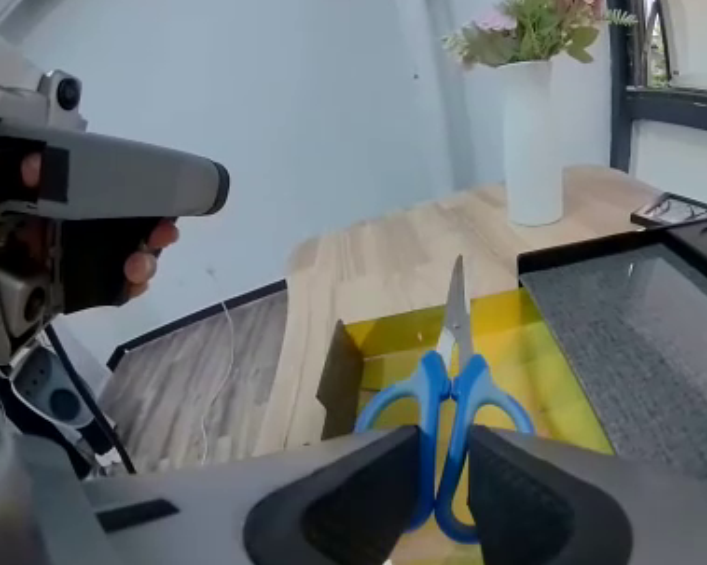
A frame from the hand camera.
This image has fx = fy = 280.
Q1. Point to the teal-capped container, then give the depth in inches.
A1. I don't see the teal-capped container anywhere in the frame.

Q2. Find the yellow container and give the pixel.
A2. 536,366

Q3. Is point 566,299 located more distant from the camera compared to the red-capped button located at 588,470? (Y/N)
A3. I can't answer that: there isn't a red-capped button in the photo.

